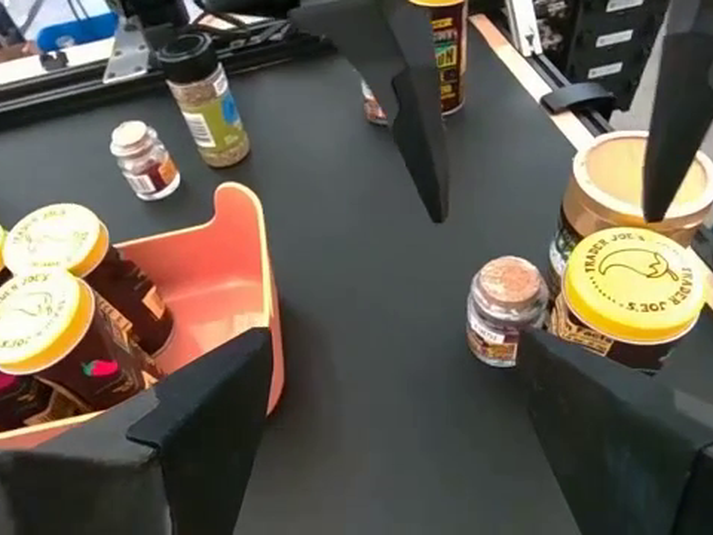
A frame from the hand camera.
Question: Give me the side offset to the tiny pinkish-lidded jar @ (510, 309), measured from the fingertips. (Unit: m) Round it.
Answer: Just about 0.07 m right.

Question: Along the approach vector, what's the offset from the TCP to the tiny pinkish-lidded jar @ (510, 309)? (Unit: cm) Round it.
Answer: About 13 cm, forward only.

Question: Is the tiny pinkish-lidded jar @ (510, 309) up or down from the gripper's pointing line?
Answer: The gripper should go down.

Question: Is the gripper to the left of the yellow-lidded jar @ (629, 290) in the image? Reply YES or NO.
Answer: YES

